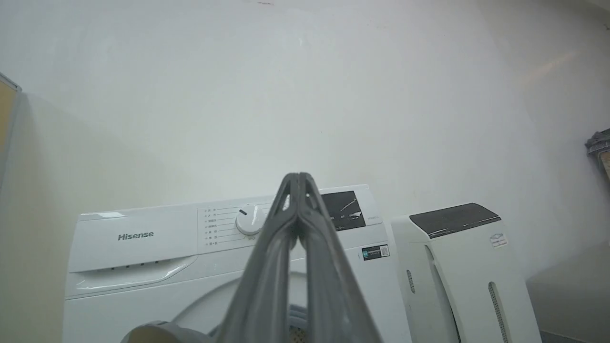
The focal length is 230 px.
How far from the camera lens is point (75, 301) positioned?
0.36 metres

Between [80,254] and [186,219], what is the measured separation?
0.18 m

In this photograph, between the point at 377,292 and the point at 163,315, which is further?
the point at 377,292

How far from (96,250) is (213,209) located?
8.13 inches

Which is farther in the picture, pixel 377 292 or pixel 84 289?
pixel 377 292

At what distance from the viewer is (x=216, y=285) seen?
42.2 cm

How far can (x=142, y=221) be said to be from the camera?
17.20 inches

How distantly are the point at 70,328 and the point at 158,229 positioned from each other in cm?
19.4

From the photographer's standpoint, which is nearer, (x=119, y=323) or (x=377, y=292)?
(x=119, y=323)

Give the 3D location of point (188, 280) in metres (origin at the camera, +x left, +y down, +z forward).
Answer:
(0.204, 0.209, 0.416)

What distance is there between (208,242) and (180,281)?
0.08 metres

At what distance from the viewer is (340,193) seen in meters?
0.56

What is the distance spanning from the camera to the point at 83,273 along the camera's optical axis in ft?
1.25

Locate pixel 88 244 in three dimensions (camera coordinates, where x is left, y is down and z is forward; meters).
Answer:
(0.378, 0.142, 0.400)

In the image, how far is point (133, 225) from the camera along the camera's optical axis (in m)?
0.43

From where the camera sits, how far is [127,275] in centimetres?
39.5

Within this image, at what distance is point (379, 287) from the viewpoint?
484 mm
